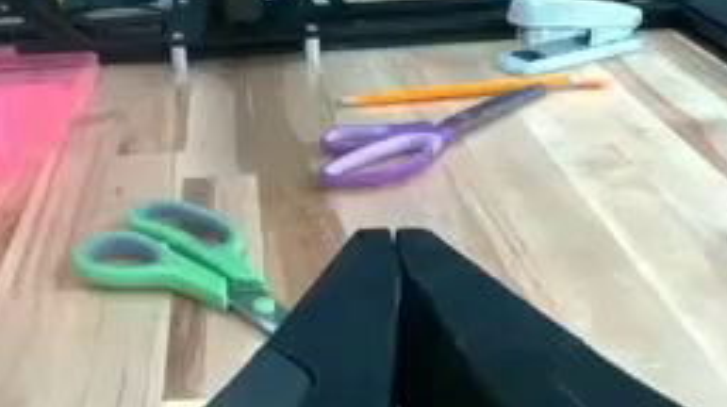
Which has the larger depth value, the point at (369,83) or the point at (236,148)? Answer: The point at (369,83) is deeper.
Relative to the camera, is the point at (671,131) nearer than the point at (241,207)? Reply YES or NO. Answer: NO
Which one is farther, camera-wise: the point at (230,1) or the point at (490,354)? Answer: The point at (230,1).
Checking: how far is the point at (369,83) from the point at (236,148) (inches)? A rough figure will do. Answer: About 6 inches apart.
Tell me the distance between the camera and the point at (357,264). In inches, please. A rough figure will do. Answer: 4 inches, roughly.
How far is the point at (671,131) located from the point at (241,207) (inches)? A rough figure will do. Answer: Roughly 11 inches in a straight line.
